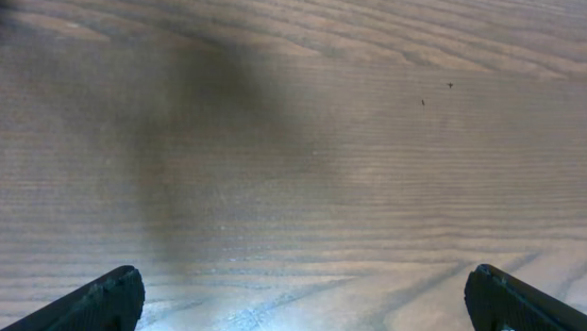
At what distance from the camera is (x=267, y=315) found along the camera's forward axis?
0.807ft

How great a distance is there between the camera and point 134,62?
0.251 metres

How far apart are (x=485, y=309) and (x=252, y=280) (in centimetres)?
18.6

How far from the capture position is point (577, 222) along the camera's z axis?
0.334 m

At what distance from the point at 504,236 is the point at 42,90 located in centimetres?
38.6

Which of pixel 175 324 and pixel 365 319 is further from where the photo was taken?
pixel 365 319

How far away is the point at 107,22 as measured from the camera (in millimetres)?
251

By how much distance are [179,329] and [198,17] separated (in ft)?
0.741

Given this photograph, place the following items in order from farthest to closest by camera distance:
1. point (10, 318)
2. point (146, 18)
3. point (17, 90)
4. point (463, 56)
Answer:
point (463, 56), point (146, 18), point (17, 90), point (10, 318)

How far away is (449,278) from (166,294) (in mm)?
223

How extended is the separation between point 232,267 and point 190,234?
0.121 feet

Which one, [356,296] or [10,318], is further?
[356,296]

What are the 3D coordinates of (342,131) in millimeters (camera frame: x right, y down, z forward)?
(41, -28, 284)

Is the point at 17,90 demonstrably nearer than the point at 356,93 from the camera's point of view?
Yes

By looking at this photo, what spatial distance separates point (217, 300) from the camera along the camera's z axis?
0.239 metres

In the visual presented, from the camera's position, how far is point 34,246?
0.218 metres

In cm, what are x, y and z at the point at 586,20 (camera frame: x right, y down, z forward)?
(34.6, -17.1, 38.8)

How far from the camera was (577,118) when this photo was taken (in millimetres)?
359

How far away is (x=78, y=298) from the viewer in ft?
0.237

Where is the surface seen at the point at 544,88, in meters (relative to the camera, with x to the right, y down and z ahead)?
(0.268, -0.081, 0.353)

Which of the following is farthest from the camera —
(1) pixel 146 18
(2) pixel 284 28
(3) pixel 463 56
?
(3) pixel 463 56

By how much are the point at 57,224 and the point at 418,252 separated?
0.263 metres

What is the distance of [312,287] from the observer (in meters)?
0.257
